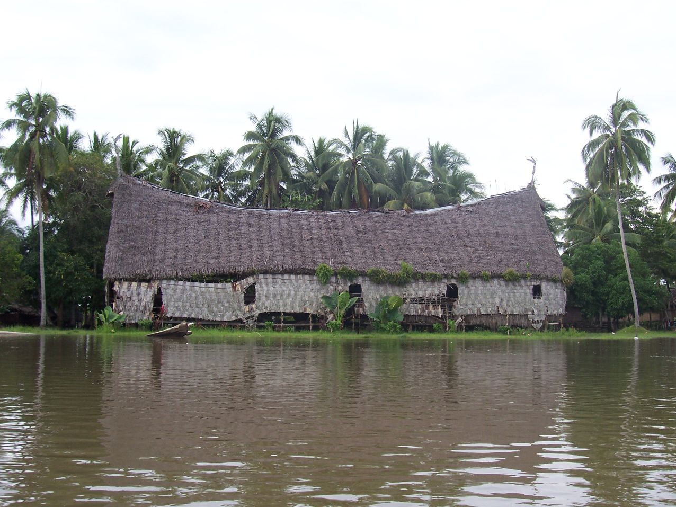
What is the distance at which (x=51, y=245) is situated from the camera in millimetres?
28430

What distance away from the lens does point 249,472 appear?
15.3ft

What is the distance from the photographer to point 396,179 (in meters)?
38.5

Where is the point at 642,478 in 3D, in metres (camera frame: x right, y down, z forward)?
(2.05, 1.51, 4.68)

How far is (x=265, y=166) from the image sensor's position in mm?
34751

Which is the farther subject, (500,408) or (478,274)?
(478,274)

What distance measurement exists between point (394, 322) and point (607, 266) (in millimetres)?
11207

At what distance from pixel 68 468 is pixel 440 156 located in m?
38.5

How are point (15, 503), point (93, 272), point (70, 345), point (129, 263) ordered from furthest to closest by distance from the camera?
point (93, 272) > point (129, 263) > point (70, 345) > point (15, 503)

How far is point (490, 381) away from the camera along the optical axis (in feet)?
32.4

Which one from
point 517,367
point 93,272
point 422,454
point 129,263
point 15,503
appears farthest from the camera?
point 93,272

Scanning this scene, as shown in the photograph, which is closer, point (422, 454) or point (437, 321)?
point (422, 454)

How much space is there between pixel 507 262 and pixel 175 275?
1266 cm

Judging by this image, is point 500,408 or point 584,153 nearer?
point 500,408

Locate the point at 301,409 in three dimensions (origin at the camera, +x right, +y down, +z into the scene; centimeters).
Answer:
(-38, 160, 718)

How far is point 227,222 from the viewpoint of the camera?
87.1 feet

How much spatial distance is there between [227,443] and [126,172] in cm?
2839

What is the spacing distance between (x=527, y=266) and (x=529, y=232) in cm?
217

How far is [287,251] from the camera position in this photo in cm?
2552

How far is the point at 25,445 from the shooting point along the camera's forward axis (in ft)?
17.6

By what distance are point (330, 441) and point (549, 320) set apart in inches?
943

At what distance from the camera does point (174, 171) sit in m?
33.3

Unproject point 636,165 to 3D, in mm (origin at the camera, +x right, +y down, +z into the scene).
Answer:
(12631, -3750, 29536)
